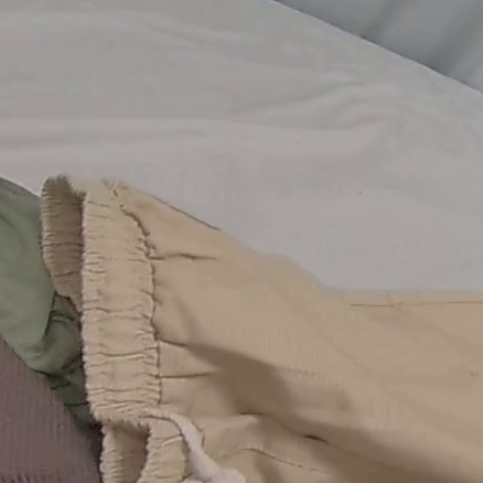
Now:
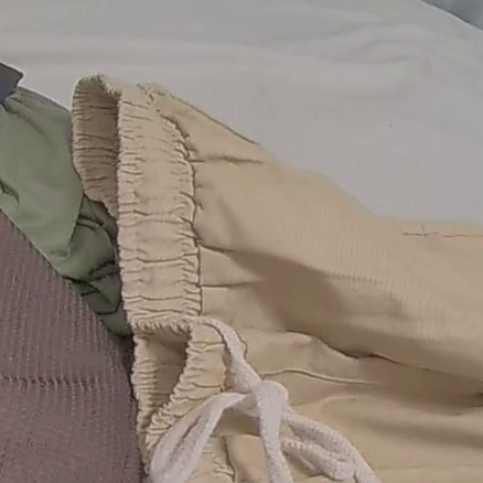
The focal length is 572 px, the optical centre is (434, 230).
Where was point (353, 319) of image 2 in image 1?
[303, 410]
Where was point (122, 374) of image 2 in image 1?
[92, 465]
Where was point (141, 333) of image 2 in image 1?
[108, 425]
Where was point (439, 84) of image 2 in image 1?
[410, 143]
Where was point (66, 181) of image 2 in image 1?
[37, 277]
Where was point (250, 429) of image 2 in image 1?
out of view
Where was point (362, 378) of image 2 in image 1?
[314, 467]
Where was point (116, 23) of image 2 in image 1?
[89, 99]
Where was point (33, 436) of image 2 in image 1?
out of view
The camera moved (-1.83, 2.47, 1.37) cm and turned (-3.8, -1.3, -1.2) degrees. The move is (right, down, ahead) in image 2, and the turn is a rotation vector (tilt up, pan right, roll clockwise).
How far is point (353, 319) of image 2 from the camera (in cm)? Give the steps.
In image 1: (303, 410)
Lens distortion: too large to triangulate
Depth by eye: about 22.5 cm
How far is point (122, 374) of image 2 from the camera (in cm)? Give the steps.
In image 1: (92, 465)
Lens distortion: too large to triangulate
Depth by eye: about 18.6 cm
